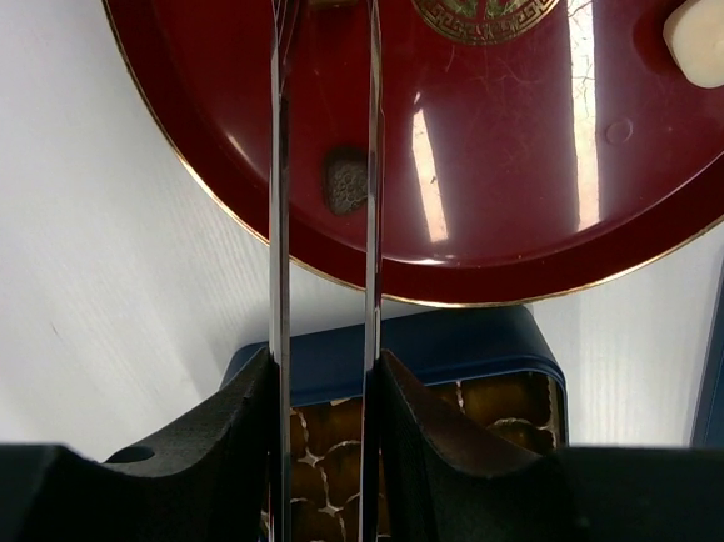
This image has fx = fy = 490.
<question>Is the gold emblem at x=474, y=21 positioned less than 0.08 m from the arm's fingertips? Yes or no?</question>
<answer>No</answer>
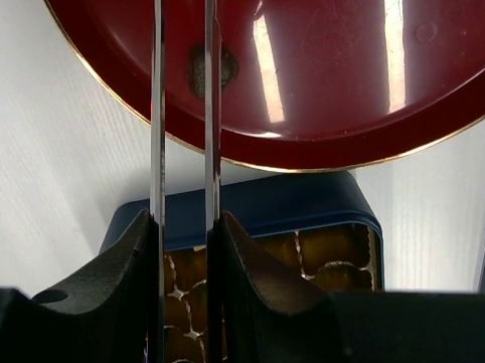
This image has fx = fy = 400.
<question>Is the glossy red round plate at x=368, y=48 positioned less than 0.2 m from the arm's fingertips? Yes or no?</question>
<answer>Yes</answer>
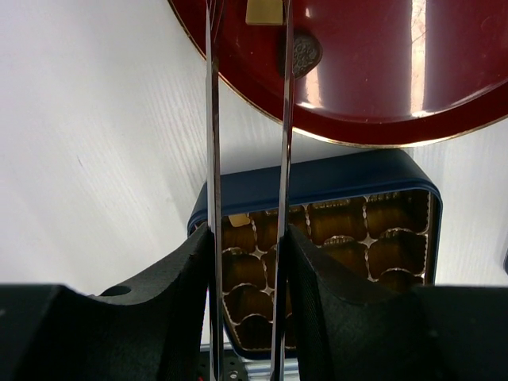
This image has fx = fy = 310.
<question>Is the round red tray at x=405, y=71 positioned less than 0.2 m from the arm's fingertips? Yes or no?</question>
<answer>Yes</answer>
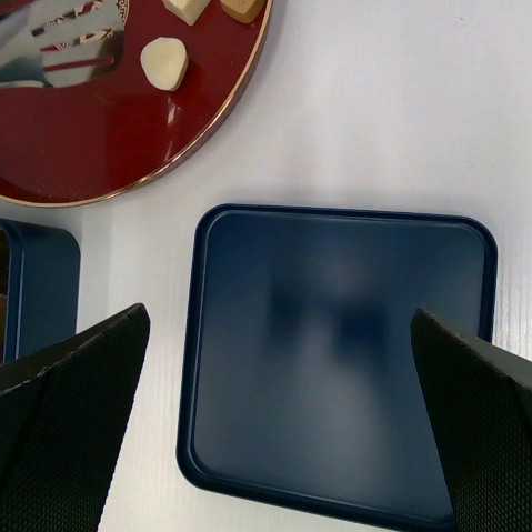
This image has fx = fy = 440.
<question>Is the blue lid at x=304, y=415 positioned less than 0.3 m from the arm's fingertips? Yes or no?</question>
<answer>Yes</answer>
